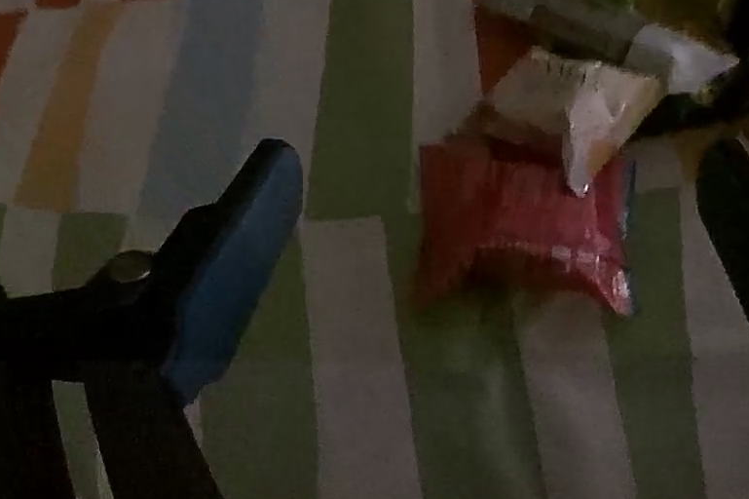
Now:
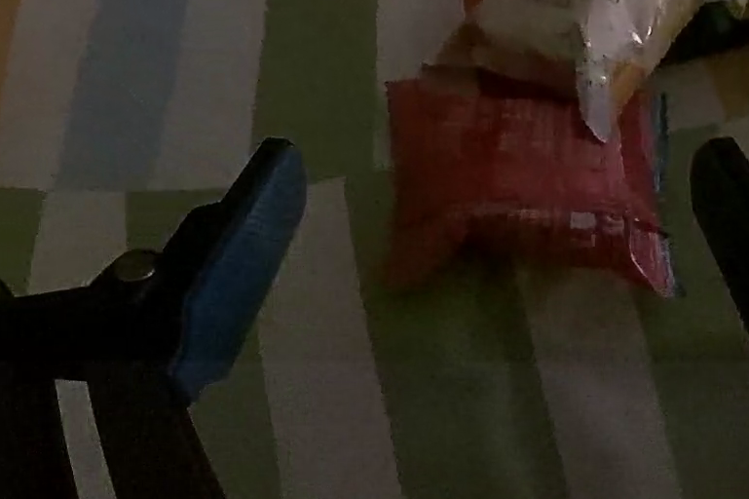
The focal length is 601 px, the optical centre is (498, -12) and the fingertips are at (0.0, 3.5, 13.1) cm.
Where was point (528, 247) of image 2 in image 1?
[517, 273]
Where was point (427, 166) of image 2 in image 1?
[447, 211]
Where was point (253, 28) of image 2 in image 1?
[310, 96]
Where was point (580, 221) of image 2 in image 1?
[559, 254]
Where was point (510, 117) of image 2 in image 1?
[511, 176]
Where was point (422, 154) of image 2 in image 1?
[444, 202]
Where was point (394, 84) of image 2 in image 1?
[425, 147]
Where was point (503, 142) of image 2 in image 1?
[505, 195]
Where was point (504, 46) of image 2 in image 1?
[510, 121]
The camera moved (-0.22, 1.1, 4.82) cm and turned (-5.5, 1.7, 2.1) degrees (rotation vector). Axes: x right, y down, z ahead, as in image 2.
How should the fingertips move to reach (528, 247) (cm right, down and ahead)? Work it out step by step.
Same point in image 1: (517, 273)
Lens distortion: too large to triangulate
Depth by eye ≈ 12.3 cm
Right of the camera ≈ 0.6 cm
Down from the camera ≈ 5.7 cm
Offset = (right, down, depth) - fingertips = (0.6, 5.7, 12.3) - (0.0, 3.5, 13.1) = (0.6, 2.2, -0.8) cm
Would closing now pinch that exact spot? no
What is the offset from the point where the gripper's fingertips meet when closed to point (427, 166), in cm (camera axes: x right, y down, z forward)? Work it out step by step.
Same point in image 1: (447, 211)
Lens distortion: too large to triangulate
Depth by eye ≈ 13.5 cm
Right of the camera = (x - centre x) * depth / focal length = (427 - 498) * 13.5 / 601 = -1.6 cm
Down from the camera = (y - centre y) * depth / focal length = (166 - (-12)) * 13.5 / 601 = 4.0 cm
Offset = (right, down, depth) - fingertips = (-1.6, 4.0, 13.5) - (0.0, 3.5, 13.1) = (-1.6, 0.5, 0.4) cm
Would closing now pinch that exact spot? yes
